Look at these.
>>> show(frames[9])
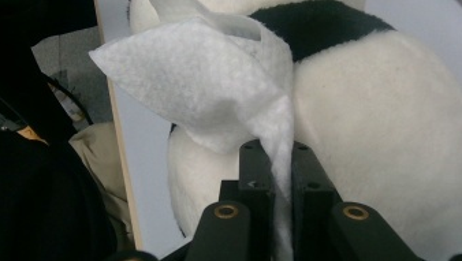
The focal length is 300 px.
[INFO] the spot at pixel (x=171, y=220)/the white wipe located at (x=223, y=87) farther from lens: the spot at pixel (x=171, y=220)
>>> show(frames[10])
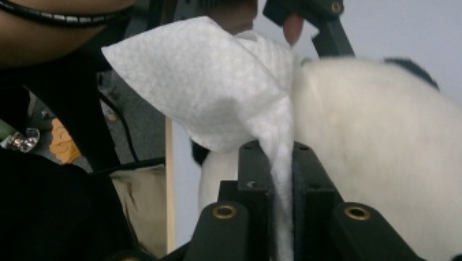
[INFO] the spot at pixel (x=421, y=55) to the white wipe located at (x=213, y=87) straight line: 35.1 cm
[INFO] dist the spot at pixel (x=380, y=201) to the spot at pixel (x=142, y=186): 34.4 cm
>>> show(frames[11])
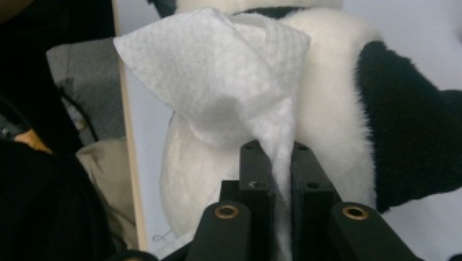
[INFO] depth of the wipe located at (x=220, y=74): 9.8 cm
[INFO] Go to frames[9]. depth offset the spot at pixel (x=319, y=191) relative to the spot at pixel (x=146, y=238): -14.1 cm
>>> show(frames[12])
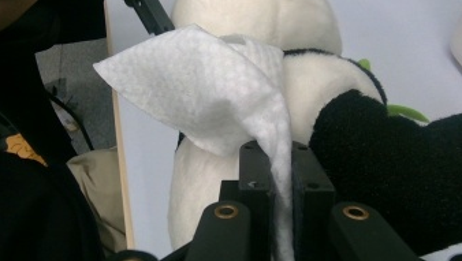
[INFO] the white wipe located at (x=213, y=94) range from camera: 9.9 cm
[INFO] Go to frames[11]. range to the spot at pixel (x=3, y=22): 36.3 cm
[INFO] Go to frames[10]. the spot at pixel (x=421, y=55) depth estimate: 34.8 cm
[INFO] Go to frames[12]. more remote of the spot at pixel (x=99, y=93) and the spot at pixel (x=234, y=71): the spot at pixel (x=99, y=93)
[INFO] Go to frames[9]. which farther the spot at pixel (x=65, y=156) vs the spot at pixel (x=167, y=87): the spot at pixel (x=65, y=156)
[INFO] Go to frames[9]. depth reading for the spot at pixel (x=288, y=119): 9.5 cm
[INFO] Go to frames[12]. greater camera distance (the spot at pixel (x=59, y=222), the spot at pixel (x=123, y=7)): the spot at pixel (x=123, y=7)
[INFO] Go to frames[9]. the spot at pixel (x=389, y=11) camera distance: 28.4 cm
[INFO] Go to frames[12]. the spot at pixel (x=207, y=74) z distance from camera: 9.9 cm
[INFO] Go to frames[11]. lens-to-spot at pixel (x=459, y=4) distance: 32.5 cm
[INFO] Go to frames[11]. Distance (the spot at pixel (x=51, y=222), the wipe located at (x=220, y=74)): 28.9 cm
